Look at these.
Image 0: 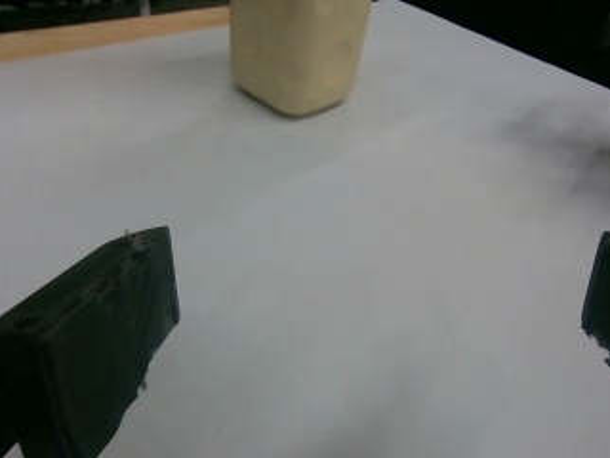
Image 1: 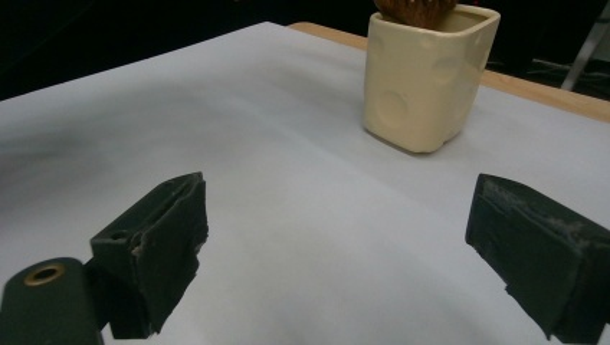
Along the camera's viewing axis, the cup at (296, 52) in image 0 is 28.0 centimeters out.
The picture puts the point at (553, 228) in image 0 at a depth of 27.0 centimeters.
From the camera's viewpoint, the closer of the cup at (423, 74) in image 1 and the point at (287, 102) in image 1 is the cup at (423, 74) in image 1.
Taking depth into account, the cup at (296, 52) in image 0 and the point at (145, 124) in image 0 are 11.2 centimeters apart.
